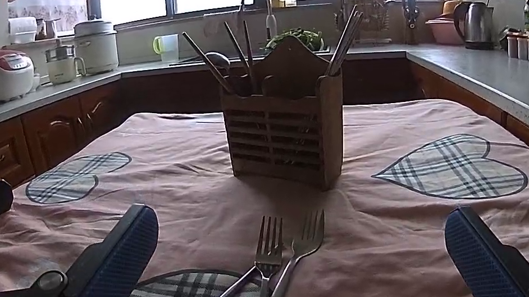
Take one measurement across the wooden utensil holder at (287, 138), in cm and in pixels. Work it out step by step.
Real size ≈ 15.3 cm
Opposite edges: (227, 136), (341, 132)
Size in pixels = sqrt((341 - 227)^2 + (136 - 132)^2) = 114 px
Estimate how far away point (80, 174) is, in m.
0.472
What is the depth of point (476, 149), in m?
0.451
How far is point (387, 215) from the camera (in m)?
0.338
